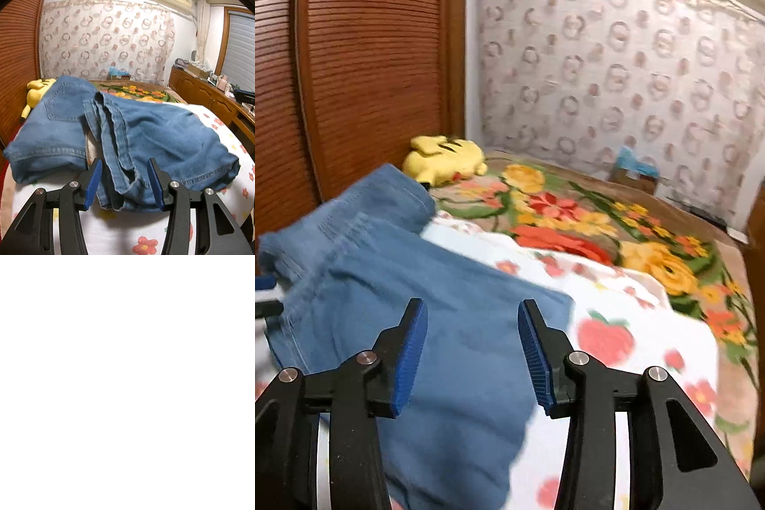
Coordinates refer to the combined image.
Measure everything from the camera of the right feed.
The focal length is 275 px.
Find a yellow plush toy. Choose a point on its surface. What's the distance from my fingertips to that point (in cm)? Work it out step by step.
Where the fingertips would meet: at (474, 315), depth ≈ 12.9 cm
Yellow plush toy: at (446, 156), depth ≈ 102.9 cm
Forward = object depth − fingertip depth = 102.9 − 12.9 = 90.0 cm
Right of the fingertips ≈ -10.2 cm
Down from the fingertips ≈ -35.9 cm
Total distance = √(forward² + right² + down²) = √(90.0² + (-10.2)² + (-35.9)²) = 97.4 cm
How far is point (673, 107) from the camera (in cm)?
128.3
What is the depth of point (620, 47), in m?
1.282
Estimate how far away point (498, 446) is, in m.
0.183
